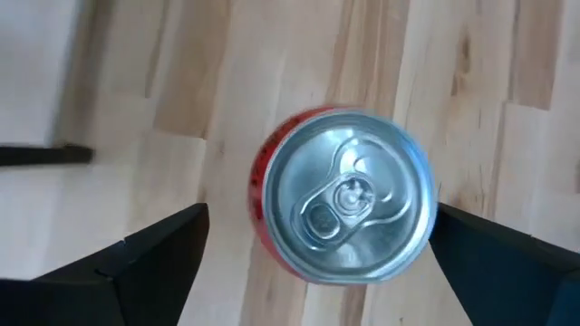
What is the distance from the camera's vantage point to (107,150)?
19.9 centimetres

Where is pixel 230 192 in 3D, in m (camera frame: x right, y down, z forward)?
(-0.043, 0.019, 0.208)

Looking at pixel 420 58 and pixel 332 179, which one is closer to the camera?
pixel 332 179

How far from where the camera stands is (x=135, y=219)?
0.655 ft

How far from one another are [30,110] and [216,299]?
0.518 ft

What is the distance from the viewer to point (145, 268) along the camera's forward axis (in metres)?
0.07

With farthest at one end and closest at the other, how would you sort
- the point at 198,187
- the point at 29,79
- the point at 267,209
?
the point at 198,187, the point at 29,79, the point at 267,209

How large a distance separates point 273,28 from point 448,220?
182mm

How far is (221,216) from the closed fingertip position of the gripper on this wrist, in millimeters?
115

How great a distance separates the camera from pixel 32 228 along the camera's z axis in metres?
0.19

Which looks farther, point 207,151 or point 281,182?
point 207,151

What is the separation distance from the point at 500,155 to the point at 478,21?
0.11 meters

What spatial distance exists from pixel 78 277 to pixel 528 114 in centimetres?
30.2

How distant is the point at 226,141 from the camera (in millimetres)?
209

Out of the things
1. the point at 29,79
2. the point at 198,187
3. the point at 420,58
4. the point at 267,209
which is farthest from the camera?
the point at 420,58

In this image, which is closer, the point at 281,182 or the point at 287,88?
the point at 281,182

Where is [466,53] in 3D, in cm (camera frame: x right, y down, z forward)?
(13.9, -8.9, 23.2)

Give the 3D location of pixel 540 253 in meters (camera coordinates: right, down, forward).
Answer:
(0.057, 0.020, 0.066)

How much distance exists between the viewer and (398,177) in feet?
0.29

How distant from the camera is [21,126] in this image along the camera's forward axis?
0.502 feet

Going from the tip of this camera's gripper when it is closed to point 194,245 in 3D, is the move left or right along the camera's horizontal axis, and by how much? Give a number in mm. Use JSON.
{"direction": "left", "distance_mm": 41}

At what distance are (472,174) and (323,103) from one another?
13.0cm

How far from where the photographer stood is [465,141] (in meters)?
0.23

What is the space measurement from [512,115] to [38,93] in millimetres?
324

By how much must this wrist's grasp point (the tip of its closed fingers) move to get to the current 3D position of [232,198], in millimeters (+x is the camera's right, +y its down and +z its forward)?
(-52, 4, 98)

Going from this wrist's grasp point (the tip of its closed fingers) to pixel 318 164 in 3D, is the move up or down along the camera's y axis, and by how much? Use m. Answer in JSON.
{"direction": "up", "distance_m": 0.019}

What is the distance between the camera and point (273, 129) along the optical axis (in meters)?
0.21
